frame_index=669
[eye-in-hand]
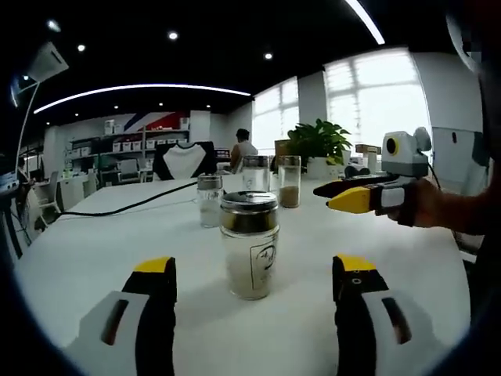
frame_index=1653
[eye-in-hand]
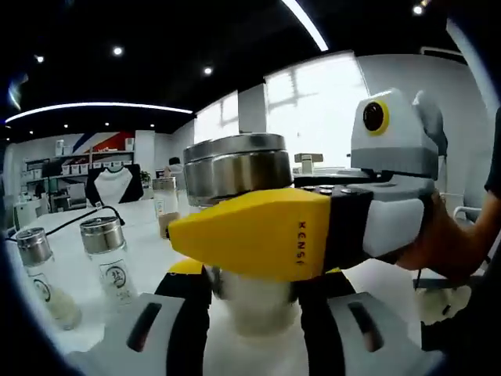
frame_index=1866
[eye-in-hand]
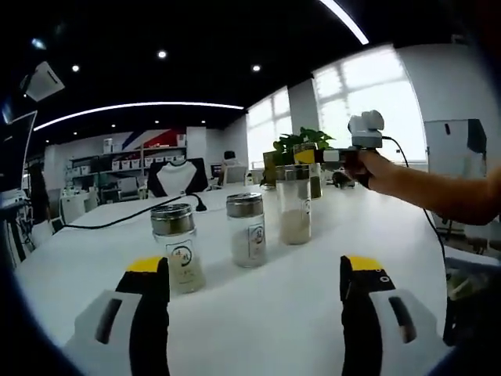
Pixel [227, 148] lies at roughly 550.7 cm from the camera.
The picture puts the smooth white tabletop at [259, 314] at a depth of 11.0 cm.
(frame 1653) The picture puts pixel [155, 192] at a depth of 28.3 cm.
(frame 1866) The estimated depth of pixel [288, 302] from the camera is 12.1 cm.
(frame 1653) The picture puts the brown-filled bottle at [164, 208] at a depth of 28.8 cm.
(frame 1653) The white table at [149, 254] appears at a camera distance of 21.4 cm.
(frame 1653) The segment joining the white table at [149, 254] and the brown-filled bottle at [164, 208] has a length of 10.2 cm.
